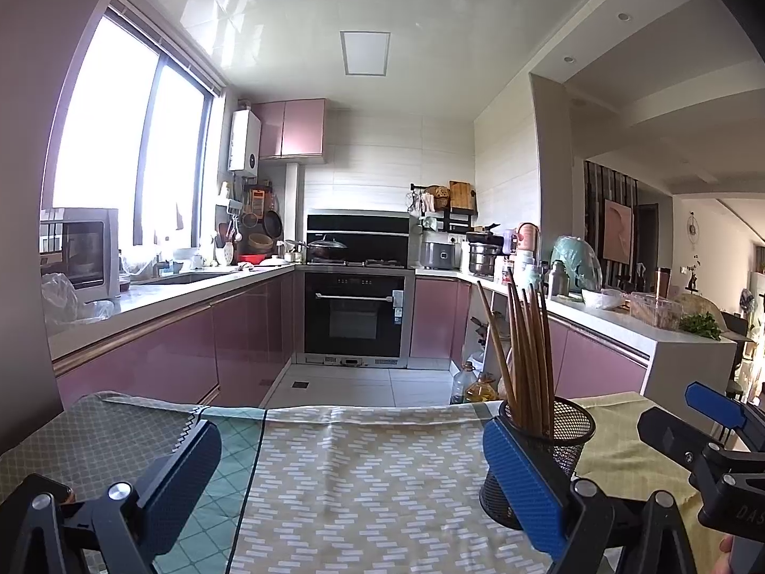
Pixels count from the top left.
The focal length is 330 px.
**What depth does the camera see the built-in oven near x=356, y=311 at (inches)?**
About 96.4 inches.

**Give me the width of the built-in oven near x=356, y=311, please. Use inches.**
About 31.5 inches.

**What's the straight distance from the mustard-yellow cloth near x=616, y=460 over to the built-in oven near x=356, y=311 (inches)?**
About 87.0 inches.

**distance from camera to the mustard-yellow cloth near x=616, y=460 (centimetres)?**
About 27.5 centimetres.

